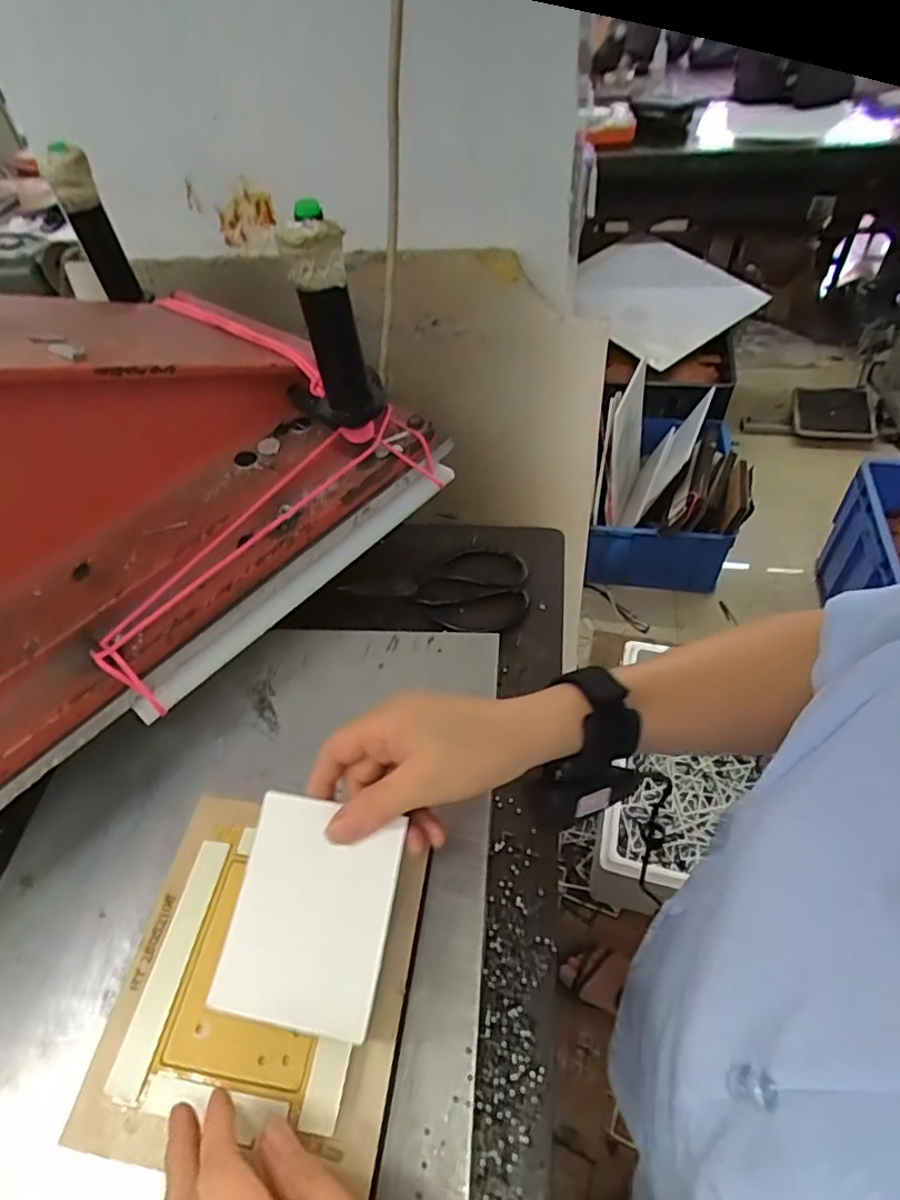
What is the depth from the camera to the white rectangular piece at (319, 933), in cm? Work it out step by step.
Edges: (335, 802), (282, 1028)
Real span across the view ≈ 12.4 cm
Span in pixels = sqrt((335 - 282)^2 + (1028 - 802)^2) = 232 px
Focal length ≈ 620 px
Depth = focal length * real span / span in pixels = 620 * 12.4 / 232 = 33.1 cm
